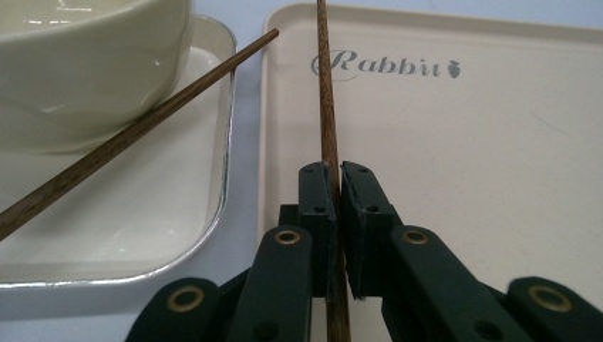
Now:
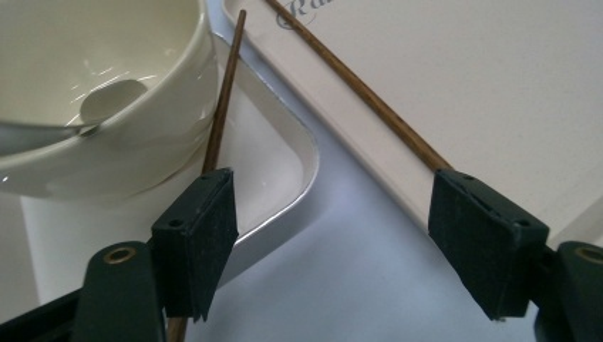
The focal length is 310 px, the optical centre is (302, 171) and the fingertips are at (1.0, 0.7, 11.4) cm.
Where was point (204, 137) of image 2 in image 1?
[106, 135]
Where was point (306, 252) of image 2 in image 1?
out of view
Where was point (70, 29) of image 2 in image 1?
out of view
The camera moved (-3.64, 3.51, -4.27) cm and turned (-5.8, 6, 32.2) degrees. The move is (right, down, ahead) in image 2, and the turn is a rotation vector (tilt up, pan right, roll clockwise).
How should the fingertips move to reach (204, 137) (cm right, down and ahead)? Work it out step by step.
Match in image 1: (106, 135)
Lens distortion: small
Corrected for the turn = (106, 135) rotated by (5.8, -6, -32.2) degrees = (62, 229)
Disparity in x = 62 − 204 = -142 px
Pixels from centre = 62 − 302 = -240 px
Depth = (focal length × move right − pixels from centre × move ahead) ÷ disparity = (310 × (-3.64) − (-240) × (-4.27)) ÷ (-142) = (-1128.4 − 1024.8) ÷ (-142) = -2153.2 ÷ (-142) = 15.2 cm
Right of the camera = (x − centre x) × depth ÷ focal length = (204 − 302) × 15.2 ÷ 310 = -4.8 cm
Down from the camera = (y − centre y) × depth ÷ focal length = (137 − 171) × 15.2 ÷ 310 = -1.7 cm
Offset = (right, down, depth) − fingertips = (-4.8, -1.7, 15.2) − (1.0, 0.7, 11.4) = (-5.8, -2.4, 3.8) cm
Is that point where the fingertips would close? no
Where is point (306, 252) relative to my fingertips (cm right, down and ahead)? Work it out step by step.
Match in image 1: out of view, so can't triangulate
Depth by eye ≈ 13.7 cm
Right of the camera = (x − centre x) × depth ÷ focal length = (306 − 302) × 13.7 ÷ 310 = 0.2 cm
Down from the camera = (y − centre y) × depth ÷ focal length = (252 − 171) × 13.7 ÷ 310 = 3.6 cm
Offset = (right, down, depth) − fingertips = (0.2, 3.6, 13.7) − (1.0, 0.7, 11.4) = (-0.8, 2.9, 2.3) cm
Is that point where the fingertips would close? no
